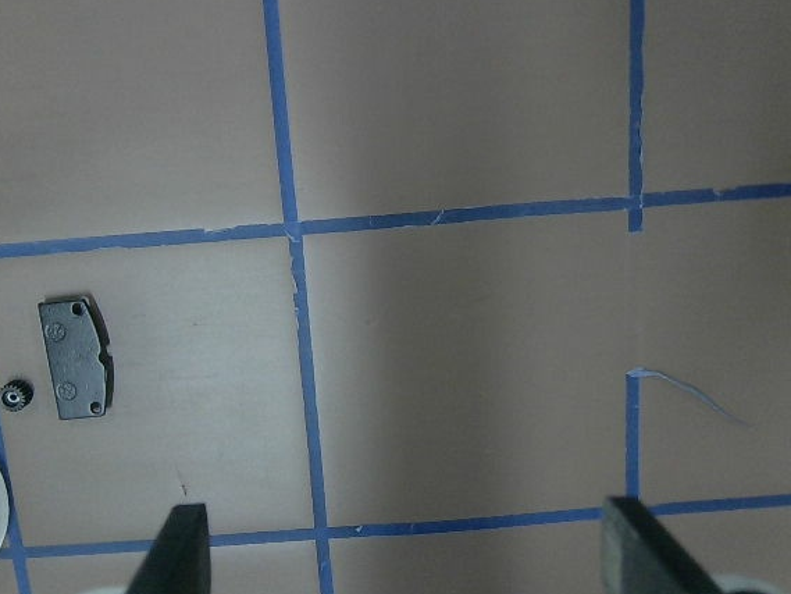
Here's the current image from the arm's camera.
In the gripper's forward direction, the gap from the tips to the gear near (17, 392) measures thirty-one centimetres.
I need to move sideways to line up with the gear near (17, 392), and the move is twenty-six centimetres to the left.
